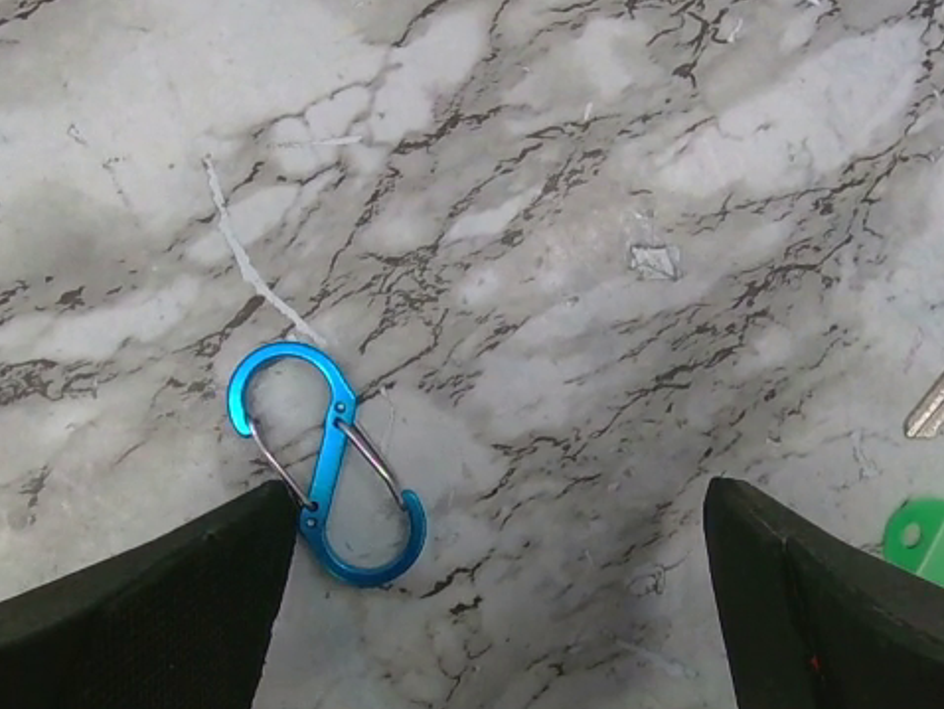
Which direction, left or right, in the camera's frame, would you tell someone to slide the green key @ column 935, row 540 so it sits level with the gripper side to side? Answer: Left
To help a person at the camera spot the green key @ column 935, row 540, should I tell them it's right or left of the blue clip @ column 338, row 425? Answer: Right
